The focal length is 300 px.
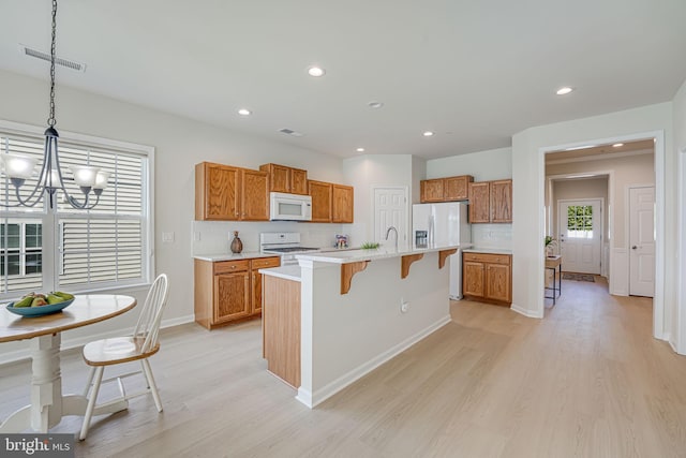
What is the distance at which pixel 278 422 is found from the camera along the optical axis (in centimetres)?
199

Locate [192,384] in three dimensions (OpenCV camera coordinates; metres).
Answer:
(-1.23, 1.26, 2.45)

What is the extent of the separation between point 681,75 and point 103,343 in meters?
5.40

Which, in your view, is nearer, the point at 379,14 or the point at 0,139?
the point at 379,14

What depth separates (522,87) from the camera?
304 cm

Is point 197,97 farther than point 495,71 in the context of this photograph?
Yes

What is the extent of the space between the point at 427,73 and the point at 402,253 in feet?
5.49

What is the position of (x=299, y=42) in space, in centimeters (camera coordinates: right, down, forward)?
(-33, -143, 230)

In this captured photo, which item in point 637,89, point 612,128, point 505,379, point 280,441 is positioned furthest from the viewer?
point 612,128

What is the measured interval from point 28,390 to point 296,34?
3427 mm

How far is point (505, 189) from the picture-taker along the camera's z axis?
5.11 meters

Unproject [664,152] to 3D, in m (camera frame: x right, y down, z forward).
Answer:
(3.64, -0.86, 3.42)

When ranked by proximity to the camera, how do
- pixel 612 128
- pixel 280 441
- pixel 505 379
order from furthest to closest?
pixel 612 128 > pixel 505 379 > pixel 280 441

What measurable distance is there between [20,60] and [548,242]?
710 cm

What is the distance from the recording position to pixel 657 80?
2.91 meters

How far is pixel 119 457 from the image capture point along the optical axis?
5.50ft

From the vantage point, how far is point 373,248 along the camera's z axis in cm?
306

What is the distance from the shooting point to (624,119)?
3648 mm

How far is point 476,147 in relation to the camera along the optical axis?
5.40m

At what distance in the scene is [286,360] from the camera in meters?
2.46

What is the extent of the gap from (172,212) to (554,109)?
16.1 ft

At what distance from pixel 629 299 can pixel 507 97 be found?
186 inches
